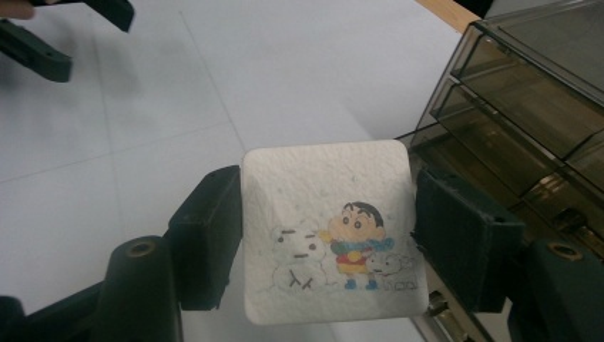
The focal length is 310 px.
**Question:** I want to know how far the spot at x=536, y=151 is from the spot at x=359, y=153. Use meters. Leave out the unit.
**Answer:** 0.121

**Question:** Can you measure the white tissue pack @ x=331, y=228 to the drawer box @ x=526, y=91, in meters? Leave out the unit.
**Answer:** 0.135

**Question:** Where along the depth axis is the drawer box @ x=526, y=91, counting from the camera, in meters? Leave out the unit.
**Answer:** 0.154

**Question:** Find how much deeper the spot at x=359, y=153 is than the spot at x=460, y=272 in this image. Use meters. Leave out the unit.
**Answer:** 0.022

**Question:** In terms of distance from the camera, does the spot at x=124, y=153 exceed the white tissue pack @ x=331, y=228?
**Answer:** yep

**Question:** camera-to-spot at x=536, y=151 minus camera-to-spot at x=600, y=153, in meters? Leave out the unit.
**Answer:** 0.023

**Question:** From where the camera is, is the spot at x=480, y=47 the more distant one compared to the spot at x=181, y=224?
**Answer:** yep

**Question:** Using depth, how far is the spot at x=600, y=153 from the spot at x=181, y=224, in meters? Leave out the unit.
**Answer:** 0.172

